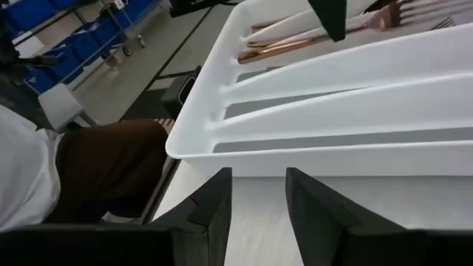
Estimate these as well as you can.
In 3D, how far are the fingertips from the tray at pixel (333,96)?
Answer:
Roughly 116 millimeters
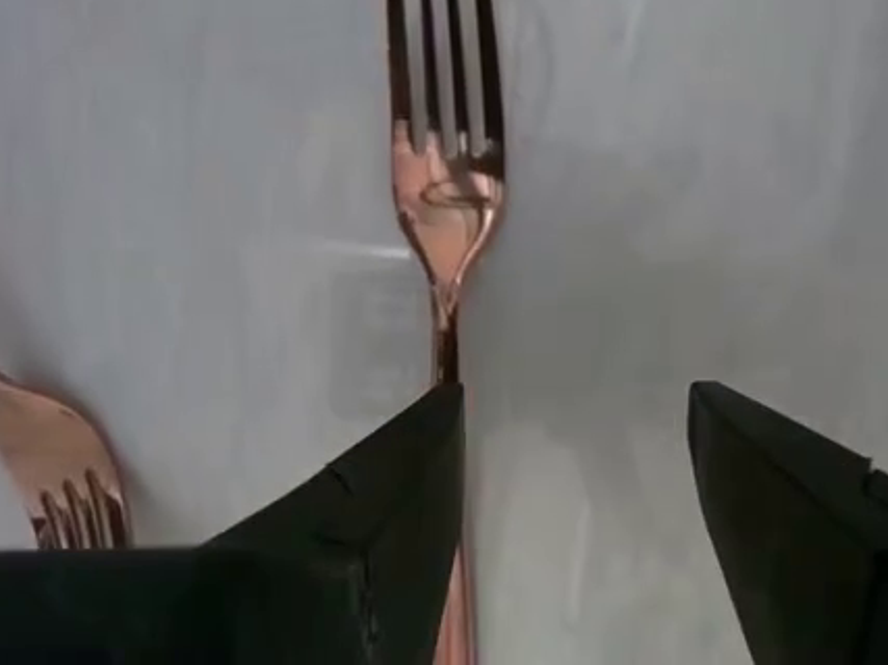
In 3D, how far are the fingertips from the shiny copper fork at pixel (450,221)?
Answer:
Roughly 51 millimeters
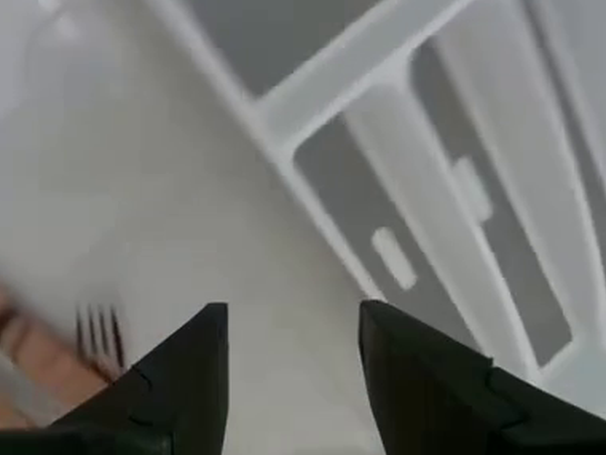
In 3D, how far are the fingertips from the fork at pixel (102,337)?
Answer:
Roughly 164 millimeters
